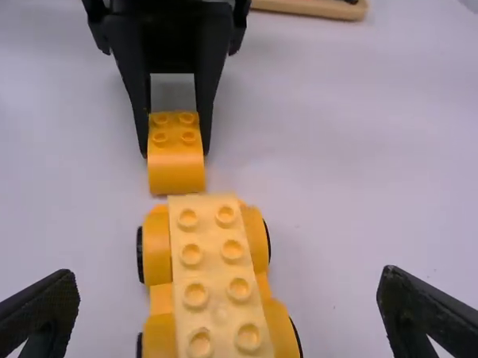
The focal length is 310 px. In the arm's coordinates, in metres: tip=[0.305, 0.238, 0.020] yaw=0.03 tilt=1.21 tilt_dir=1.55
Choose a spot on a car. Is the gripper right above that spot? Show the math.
Car: at (217, 295)
Spot straight below the gripper: (220, 308)
Error right in the picture ≈ -0.002 m
Error up in the picture ≈ 0.004 m
Picture right, in the arm's axes = (cos(yaw), sin(yaw)) = (cos(0.03), sin(0.03)) = (1.000, 0.030)
Picture up, in the arm's axes = (-sin(yaw), cos(yaw)) = (-0.030, 1.000)
Move = error right × picture right + error up × picture up = -0.002 × (1.000, 0.030) + 0.004 × (-0.030, 1.000) = (-0.002, 0.004) m
Goal = tip + move = (0.305, 0.238) + (-0.002, 0.004) = (0.303, 0.242) m
Length of the move = √((-0.002)² + 0.004²) = 0.004 m
Lined up (within 0.02 m)? 0.004 < 0.02, so yes
